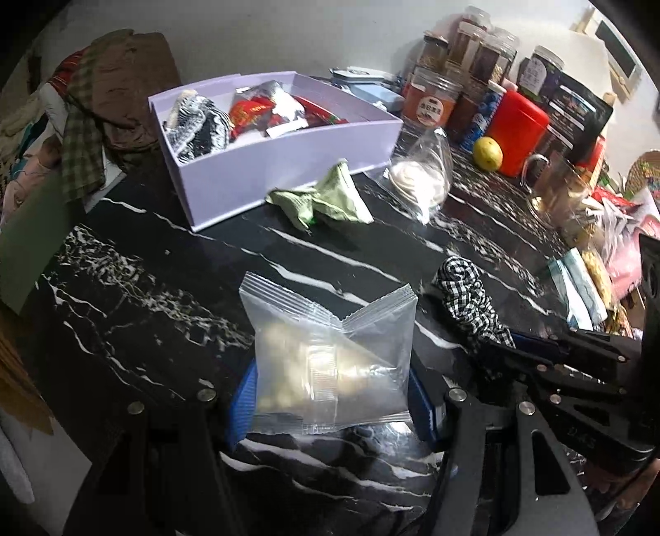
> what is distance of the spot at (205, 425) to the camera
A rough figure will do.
6 cm
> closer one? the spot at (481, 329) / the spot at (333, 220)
the spot at (481, 329)
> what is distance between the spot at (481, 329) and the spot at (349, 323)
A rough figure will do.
10 cm
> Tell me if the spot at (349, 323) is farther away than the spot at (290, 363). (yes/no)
yes
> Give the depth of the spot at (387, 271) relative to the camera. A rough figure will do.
18 cm
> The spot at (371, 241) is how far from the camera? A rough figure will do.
19 cm
